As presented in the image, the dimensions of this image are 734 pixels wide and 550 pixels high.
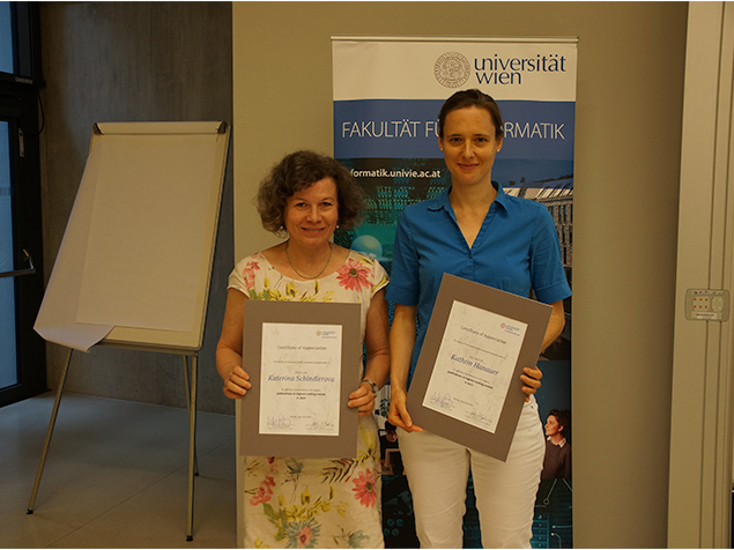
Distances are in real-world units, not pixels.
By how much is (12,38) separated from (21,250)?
1.80m

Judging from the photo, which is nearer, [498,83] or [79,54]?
[498,83]

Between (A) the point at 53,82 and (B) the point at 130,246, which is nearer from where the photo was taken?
(B) the point at 130,246

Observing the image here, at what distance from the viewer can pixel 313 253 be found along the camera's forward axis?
1.78 meters

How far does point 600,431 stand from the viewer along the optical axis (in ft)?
8.92

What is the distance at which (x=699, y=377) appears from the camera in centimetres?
245

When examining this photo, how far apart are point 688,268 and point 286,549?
1.86m

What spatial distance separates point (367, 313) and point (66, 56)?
4.75 meters

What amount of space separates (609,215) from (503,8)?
101 centimetres

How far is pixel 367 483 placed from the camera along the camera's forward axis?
178cm

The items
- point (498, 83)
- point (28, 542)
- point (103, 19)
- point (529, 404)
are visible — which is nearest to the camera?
point (529, 404)

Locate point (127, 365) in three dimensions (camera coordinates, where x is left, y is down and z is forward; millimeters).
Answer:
(2089, 792, 5236)

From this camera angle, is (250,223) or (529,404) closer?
(529,404)

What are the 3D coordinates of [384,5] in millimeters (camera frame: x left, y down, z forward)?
(-76, -1187, 2662)

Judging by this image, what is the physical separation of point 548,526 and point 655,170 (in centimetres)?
156

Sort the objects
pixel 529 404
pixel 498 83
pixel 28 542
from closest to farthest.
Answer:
pixel 529 404, pixel 498 83, pixel 28 542

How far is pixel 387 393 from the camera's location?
2489 mm

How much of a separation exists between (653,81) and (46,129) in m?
4.97

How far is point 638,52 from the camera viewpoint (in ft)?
8.49

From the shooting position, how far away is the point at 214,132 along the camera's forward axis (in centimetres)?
310

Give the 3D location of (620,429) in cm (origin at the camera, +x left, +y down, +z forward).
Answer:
(-112, 68, 270)

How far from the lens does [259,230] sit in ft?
9.24

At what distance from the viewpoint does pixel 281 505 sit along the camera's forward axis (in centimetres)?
175
